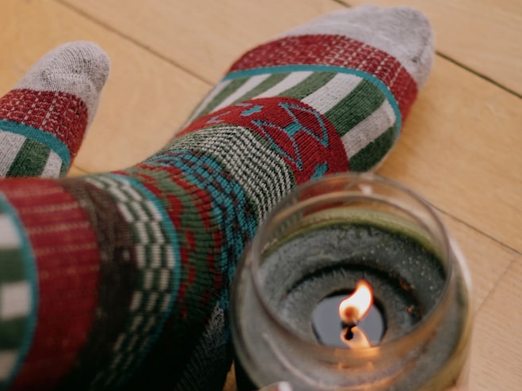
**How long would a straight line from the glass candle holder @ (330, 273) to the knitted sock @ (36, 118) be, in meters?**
0.244

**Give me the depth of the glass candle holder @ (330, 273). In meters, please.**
0.467

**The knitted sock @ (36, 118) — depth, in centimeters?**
63.1

